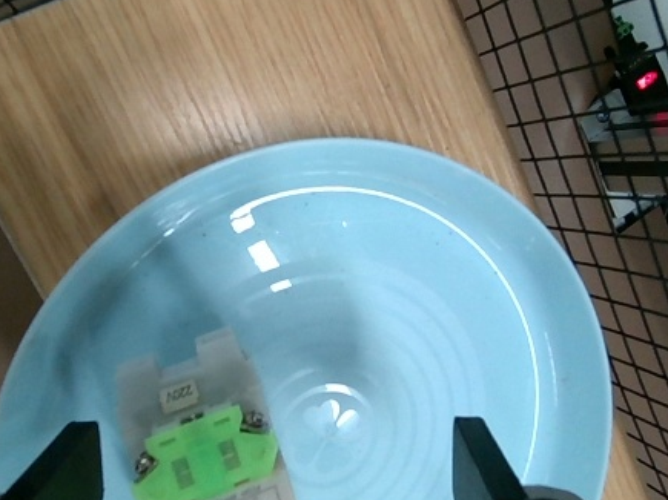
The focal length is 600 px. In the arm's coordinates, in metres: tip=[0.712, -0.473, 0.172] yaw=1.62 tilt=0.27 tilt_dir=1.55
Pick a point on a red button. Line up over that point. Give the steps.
Red button: pixel (209, 462)
Going straight down, the gripper lands at: (280, 432)
Gap right in the image ≈ -0.020 m
Gap up in the image ≈ -0.002 m
Image right, in the arm's axes = (cos(yaw), sin(yaw)) = (cos(1.62), sin(1.62)) = (-0.049, 0.999)
Image up, in the arm's axes = (-sin(yaw), cos(yaw)) = (-0.999, -0.049)
Move = gap right * image right + gap up * image up = -0.020 * (-0.049, 0.999) + (-0.002) * (-0.999, -0.049) = (0.003, -0.020) m
Target = tip + move = (0.712, -0.473) + (0.003, -0.020) = (0.715, -0.493) m
Length of the move = sqrt(0.003^2 + (-0.020)^2) = 0.02022 m
Lined up already (within 0.02 m)? 0.02022 >= 0.02, so no
